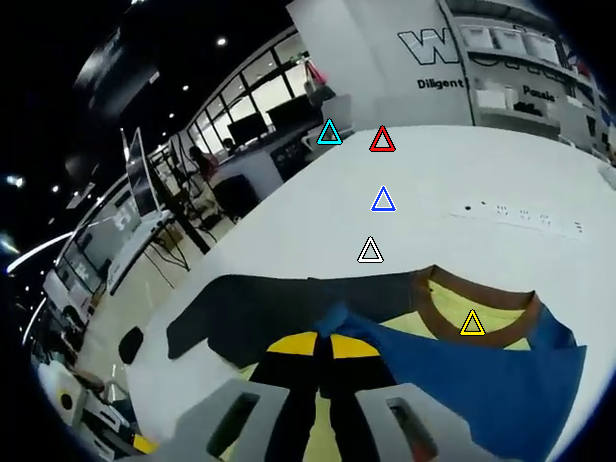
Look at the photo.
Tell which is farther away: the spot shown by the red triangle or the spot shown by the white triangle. The spot shown by the red triangle
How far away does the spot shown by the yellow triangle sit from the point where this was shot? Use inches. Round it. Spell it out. Five inches
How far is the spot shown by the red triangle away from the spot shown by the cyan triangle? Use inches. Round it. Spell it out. Fifty-nine inches
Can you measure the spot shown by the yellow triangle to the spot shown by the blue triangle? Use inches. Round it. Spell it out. Ten inches
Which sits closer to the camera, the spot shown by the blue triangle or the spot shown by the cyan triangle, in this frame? The spot shown by the blue triangle
